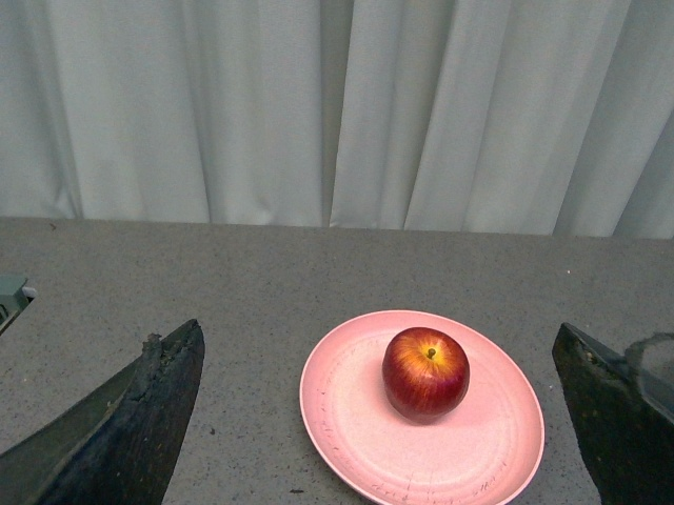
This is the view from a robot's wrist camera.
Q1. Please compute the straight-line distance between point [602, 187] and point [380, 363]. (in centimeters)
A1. 52 centimeters

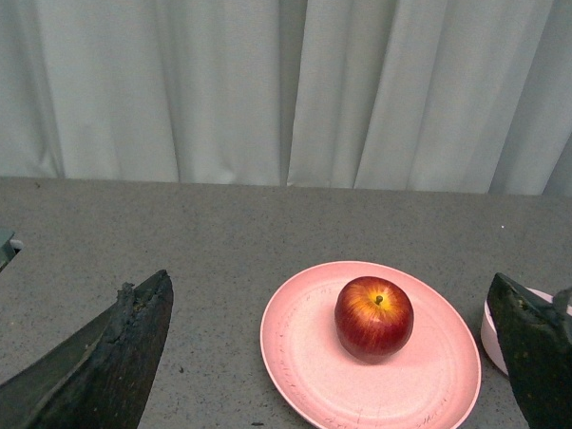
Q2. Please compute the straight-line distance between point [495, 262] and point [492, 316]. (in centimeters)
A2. 53 centimeters

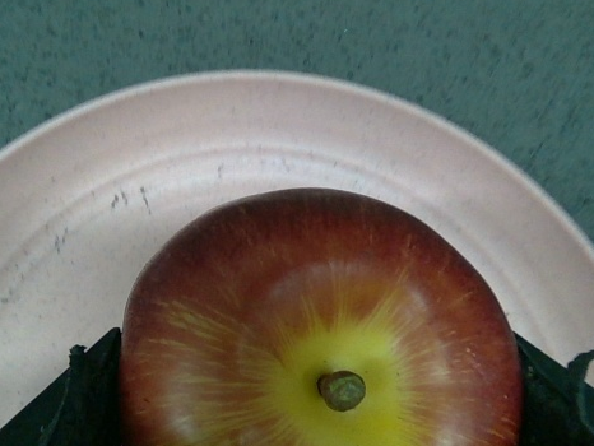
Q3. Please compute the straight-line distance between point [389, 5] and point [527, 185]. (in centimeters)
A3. 11 centimeters

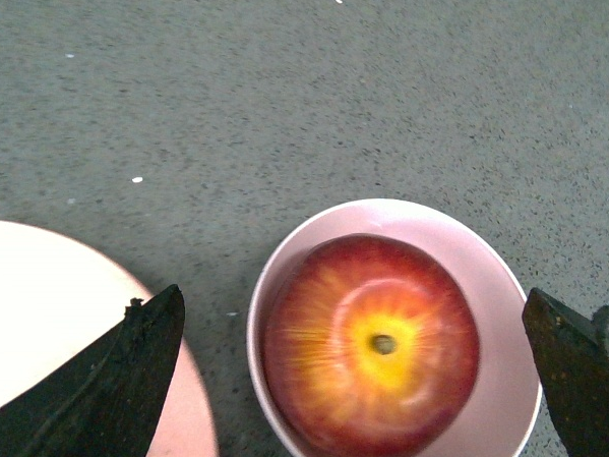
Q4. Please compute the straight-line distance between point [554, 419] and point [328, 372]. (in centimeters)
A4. 6 centimeters

